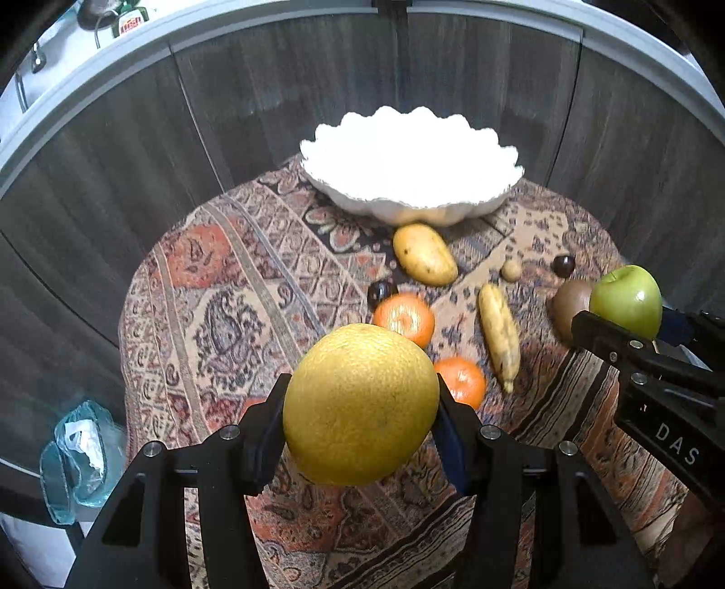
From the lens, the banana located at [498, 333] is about 20.1 centimetres away.
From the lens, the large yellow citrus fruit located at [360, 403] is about 7.9 centimetres away.
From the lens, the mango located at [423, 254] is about 24.6 centimetres away.
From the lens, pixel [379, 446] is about 7.6 centimetres away.
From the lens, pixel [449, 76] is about 37.9 centimetres away.
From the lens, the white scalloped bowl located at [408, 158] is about 38.5 centimetres away.
